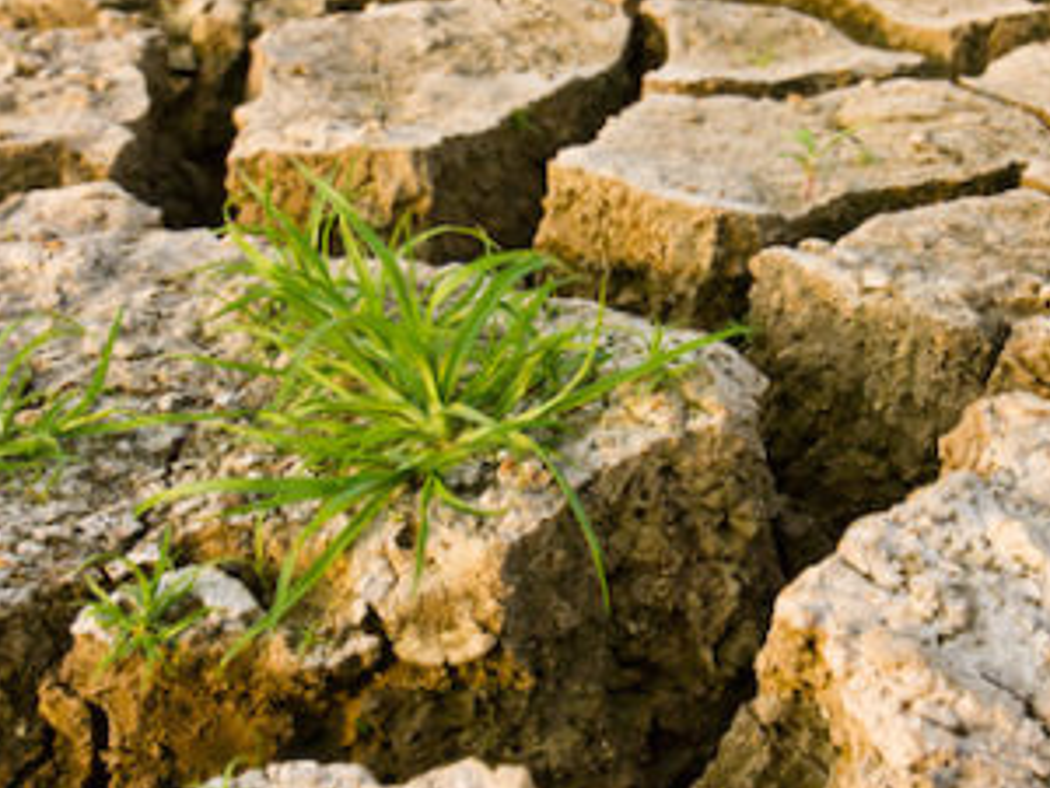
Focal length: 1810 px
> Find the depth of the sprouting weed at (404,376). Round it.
46 centimeters
